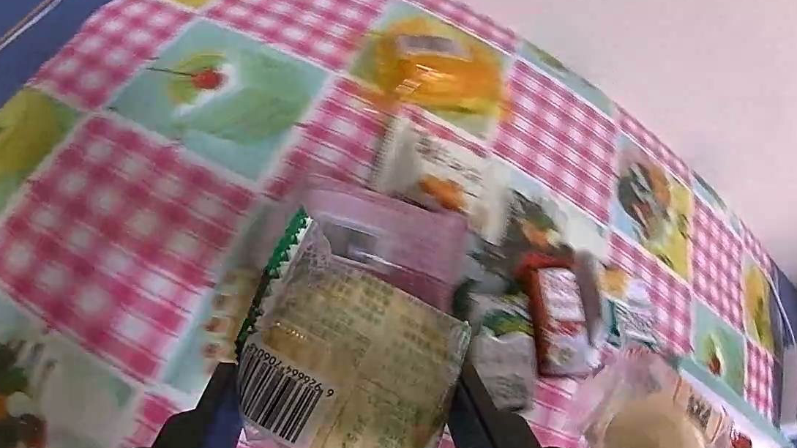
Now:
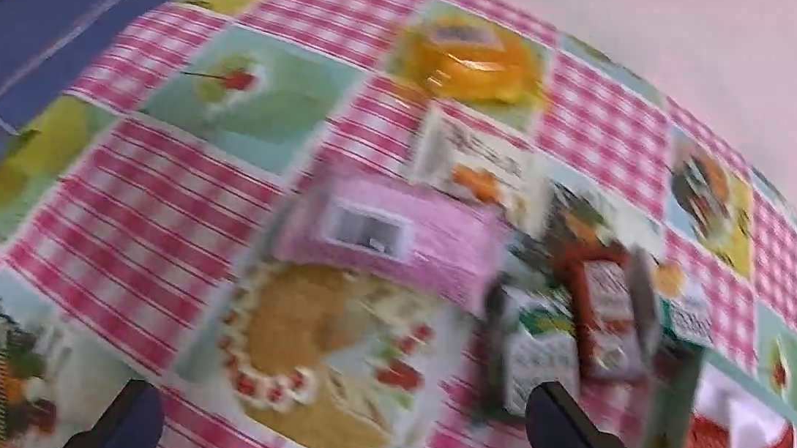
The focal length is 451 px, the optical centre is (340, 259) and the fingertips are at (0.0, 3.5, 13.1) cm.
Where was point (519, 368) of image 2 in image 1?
[482, 367]
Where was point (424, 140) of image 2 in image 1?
[392, 148]
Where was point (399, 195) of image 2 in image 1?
[375, 207]
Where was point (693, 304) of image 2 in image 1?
[636, 304]
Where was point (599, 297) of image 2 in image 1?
[552, 300]
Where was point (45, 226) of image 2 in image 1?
[16, 231]
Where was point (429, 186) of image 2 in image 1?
[399, 195]
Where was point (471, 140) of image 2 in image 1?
[437, 149]
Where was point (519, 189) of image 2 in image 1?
[479, 197]
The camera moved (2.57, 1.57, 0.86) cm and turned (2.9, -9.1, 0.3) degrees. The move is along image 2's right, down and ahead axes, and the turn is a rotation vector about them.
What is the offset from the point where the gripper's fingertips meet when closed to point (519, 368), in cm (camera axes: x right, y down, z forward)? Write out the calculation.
In image 1: (482, 367)
Lens distortion: too large to triangulate
Depth ~ 19.4 cm
Right of the camera ~ 8.3 cm
Down from the camera ~ 5.1 cm
From the fingertips = (right, down, depth) - fingertips = (8.3, 5.1, 19.4) - (0.0, 3.5, 13.1) = (8.3, 1.6, 6.3) cm
Between the fingers? no
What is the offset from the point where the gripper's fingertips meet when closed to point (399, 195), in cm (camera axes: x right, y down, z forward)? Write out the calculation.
In image 1: (375, 207)
Lens distortion: small
Without the rotation = (375, 207) rotated by (-2.9, 9.1, -0.3) degrees = (448, 229)
Shift in x = 448 - 399 = 49 px
Pixels from centre = 448 - 340 = 108 px
Depth = (focal length * move right - pixels from centre * move ahead) / shift = (451 * 2.57 - 108 * 0.86) / 49 = (1159.07 - 92.88) / 49 = 1066.19 / 49 = 21.8 cm
Right of the camera = (x - centre x) * depth / focal length = (399 - 340) * 21.8 / 451 = 2.9 cm
Down from the camera = (y - centre y) * depth / focal length = (195 - 259) * 21.8 / 451 = -3.1 cm
From the fingertips = (right, down, depth) - fingertips = (2.9, -3.1, 21.8) - (0.0, 3.5, 13.1) = (2.9, -6.6, 8.7) cm
Between the fingers? no
